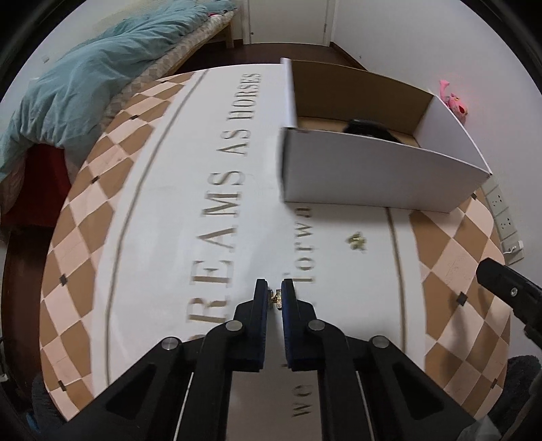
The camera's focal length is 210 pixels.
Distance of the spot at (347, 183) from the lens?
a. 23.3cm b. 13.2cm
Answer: b.
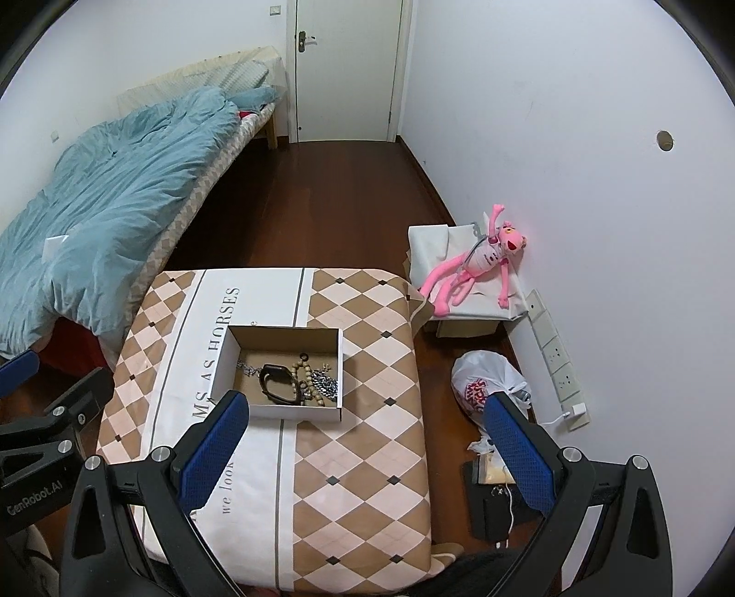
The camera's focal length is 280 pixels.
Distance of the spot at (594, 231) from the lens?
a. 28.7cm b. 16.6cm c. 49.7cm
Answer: c.
